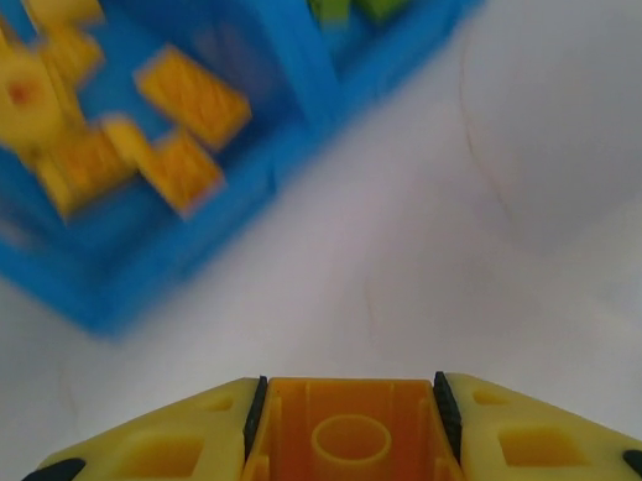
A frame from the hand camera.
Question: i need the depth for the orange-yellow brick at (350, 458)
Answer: 0.077 metres

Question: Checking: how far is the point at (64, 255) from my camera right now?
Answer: 0.266 metres

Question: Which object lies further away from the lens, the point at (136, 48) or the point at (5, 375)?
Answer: The point at (136, 48)

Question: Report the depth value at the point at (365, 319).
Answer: 0.274 metres

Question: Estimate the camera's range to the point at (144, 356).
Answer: 0.265 metres

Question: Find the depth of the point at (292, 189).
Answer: 0.296 metres

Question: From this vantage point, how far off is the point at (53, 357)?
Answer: 0.263 metres

